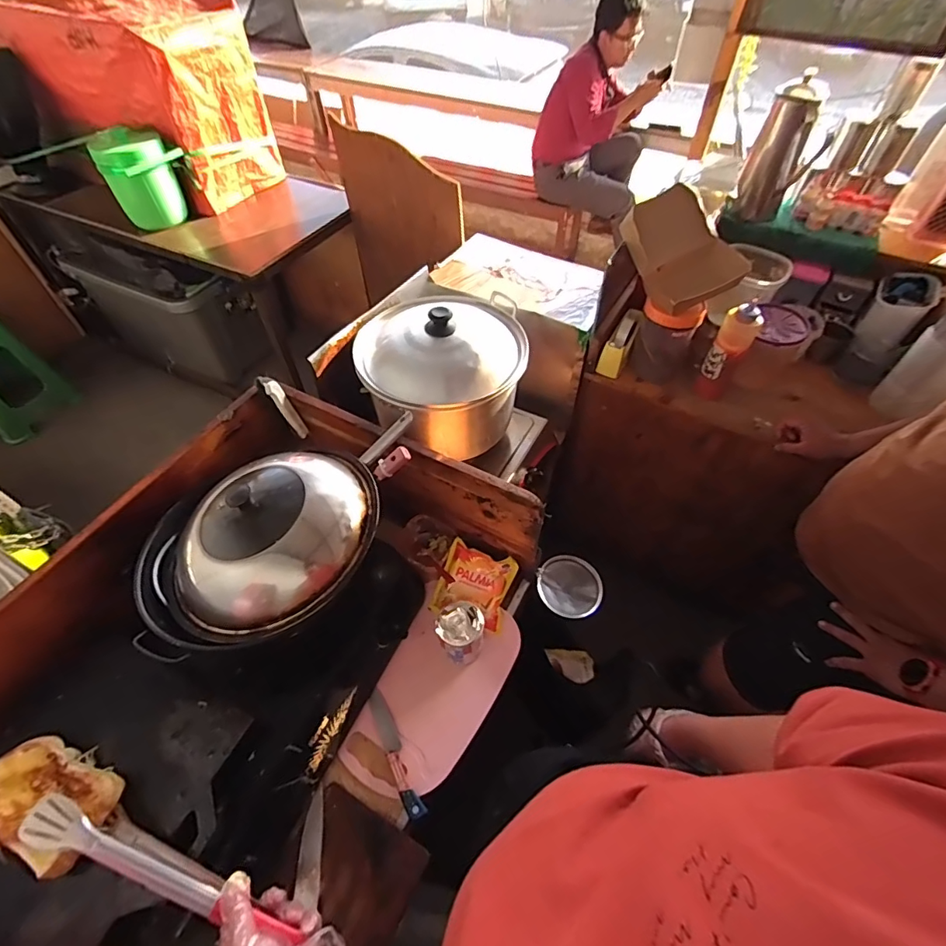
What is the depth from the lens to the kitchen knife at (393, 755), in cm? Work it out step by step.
Edge pixels: (372, 691), (419, 819)
Physical span parallel to the image plane ≈ 21.0 cm
Span in pixels = √((419 - 372)² + (819 - 691)²) = 136 px
Focal length ≈ 480 px
Distance from the camera = focal length × physical span / span in pixels = 480 × 21.0 / 136 = 74.1 cm
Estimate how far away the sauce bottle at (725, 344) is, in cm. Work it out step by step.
Edge pixels: (755, 303), (700, 395)
Physical span parallel to the image plane ≈ 22.7 cm
Span in pixels = √((755 - 700)² + (395 - 303)²) = 107 px
Distance from the camera = focal length × physical span / span in pixels = 480 × 22.7 / 107 = 101.8 cm
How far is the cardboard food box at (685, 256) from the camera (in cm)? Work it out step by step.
Edge pixels: (654, 196), (708, 300)
Physical span parallel to the image plane ≈ 24.1 cm
Span in pixels = √((708 - 654)² + (300 - 196)²) = 117 px
Distance from the camera = focal length × physical span / span in pixels = 480 × 24.1 / 117 = 98.9 cm
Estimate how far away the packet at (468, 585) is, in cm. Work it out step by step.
Edge pixels: (461, 539), (434, 613)
Physical span parallel to the image plane ≈ 14.2 cm
Span in pixels = √((461 - 434)² + (613 - 539)²) = 79 px
Distance from the camera = focal length × physical span / span in pixels = 480 × 14.2 / 79 = 86.3 cm
